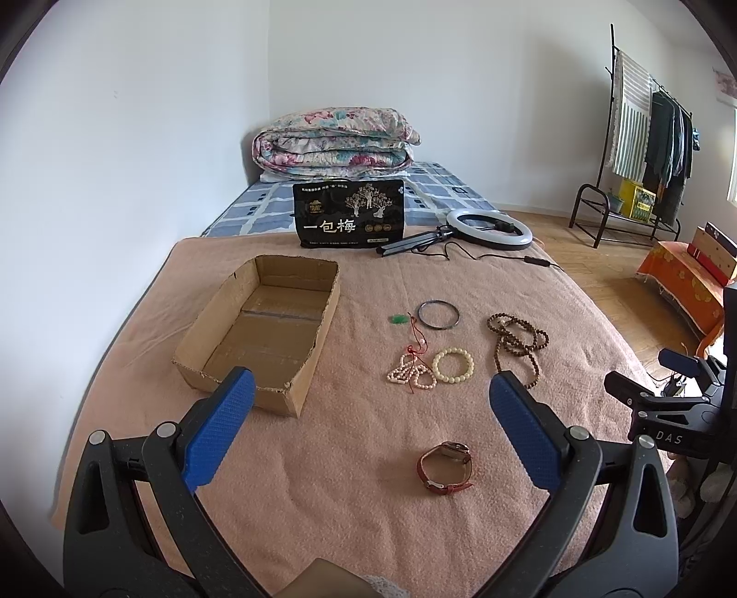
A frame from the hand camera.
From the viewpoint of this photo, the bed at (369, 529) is 0.199 m away.
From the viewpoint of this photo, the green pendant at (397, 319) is 0.445 m away.
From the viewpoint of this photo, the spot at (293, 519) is 0.205 m away.
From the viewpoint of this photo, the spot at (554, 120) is 1.447 m away.
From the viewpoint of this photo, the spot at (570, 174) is 1.676 m away.
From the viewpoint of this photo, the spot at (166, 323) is 0.410 m away.
